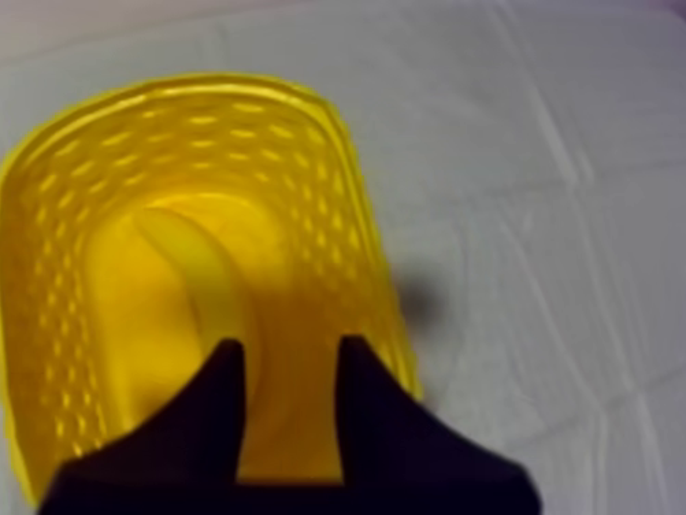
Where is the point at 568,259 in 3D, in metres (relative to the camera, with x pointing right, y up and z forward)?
(0.168, -0.001, 0.372)

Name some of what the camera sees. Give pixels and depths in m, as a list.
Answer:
- banana [199,274]: 0.321 m
- yellow basket [40,274]: 0.242 m

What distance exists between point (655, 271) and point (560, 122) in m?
0.146

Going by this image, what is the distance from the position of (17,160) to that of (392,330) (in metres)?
0.192

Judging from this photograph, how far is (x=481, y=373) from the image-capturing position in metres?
0.336

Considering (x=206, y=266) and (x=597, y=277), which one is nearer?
(x=206, y=266)

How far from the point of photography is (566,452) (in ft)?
1.079

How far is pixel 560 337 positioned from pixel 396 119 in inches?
7.74

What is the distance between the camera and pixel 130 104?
0.800 feet

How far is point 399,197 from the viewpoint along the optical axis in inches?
14.27

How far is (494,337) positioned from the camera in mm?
345

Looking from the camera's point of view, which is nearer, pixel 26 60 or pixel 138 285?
pixel 138 285

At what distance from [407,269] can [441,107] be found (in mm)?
133

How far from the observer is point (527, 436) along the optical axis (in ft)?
1.078

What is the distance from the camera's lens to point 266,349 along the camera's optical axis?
0.313m

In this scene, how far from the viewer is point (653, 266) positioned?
1.263 ft

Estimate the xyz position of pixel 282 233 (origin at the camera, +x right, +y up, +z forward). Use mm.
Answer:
(-37, 15, 331)

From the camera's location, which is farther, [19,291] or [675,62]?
[675,62]
